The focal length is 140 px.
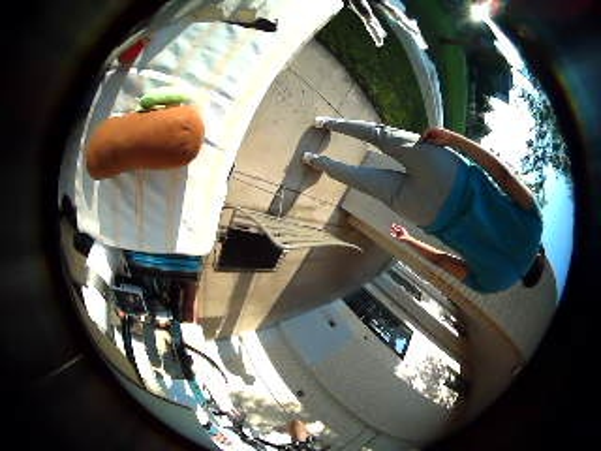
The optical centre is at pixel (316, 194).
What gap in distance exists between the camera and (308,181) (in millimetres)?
1264

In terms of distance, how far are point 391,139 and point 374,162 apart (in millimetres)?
826

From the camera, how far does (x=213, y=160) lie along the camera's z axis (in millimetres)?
191

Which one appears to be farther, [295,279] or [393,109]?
[295,279]

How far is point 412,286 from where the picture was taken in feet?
15.516

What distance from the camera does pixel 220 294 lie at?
1.206 m

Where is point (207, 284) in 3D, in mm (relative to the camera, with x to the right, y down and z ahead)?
(-1047, 768, 1057)

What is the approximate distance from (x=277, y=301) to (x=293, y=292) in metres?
0.313

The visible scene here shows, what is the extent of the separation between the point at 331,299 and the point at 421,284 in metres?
4.284

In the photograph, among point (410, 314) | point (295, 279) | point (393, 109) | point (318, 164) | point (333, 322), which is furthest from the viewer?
point (410, 314)

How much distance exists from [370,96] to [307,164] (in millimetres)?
1043

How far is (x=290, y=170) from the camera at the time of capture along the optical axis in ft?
3.601

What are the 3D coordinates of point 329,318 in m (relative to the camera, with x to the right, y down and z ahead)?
(0.408, 2.814, 2.949)

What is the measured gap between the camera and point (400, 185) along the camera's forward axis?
2.269 ft

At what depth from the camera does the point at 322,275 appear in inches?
92.02

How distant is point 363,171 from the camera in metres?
0.816

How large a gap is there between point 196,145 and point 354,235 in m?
2.416

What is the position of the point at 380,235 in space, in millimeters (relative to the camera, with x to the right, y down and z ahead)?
(741, 321, 1452)

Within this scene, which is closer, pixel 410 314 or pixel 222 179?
pixel 222 179

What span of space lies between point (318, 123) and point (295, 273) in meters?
1.809

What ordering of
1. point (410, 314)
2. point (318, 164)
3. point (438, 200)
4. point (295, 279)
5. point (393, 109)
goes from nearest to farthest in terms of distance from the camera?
point (438, 200) < point (318, 164) < point (393, 109) < point (295, 279) < point (410, 314)

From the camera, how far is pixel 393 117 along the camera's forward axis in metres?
1.467
